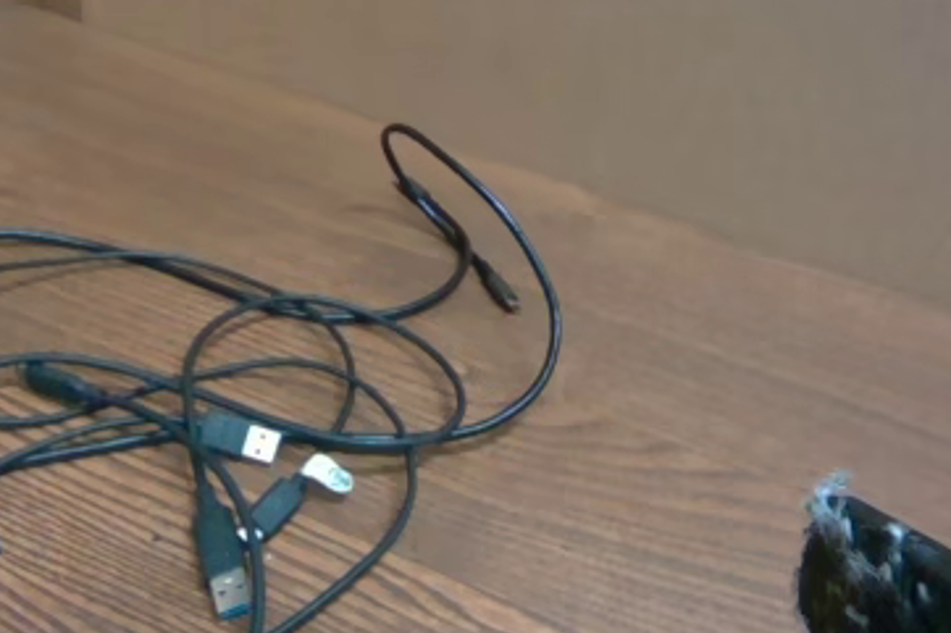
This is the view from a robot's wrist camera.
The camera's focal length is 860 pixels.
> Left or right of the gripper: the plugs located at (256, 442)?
Left.
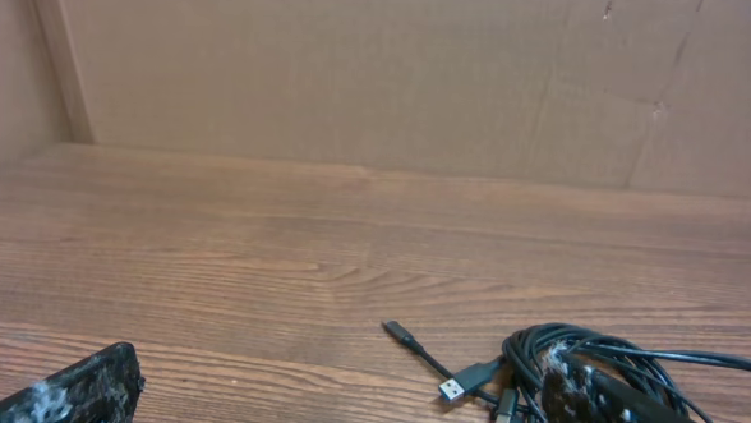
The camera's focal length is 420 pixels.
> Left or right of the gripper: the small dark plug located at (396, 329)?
Right.
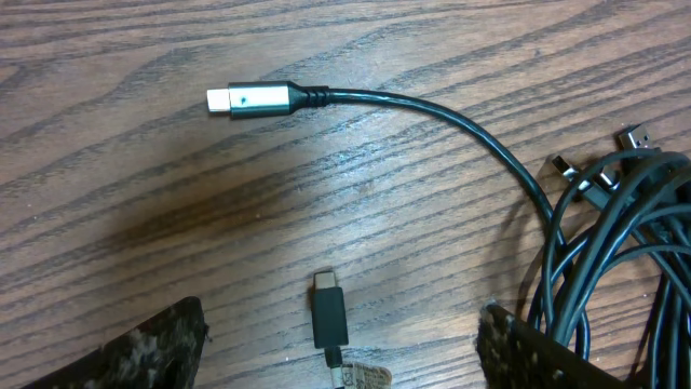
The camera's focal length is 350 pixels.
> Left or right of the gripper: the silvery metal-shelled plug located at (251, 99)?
Left.
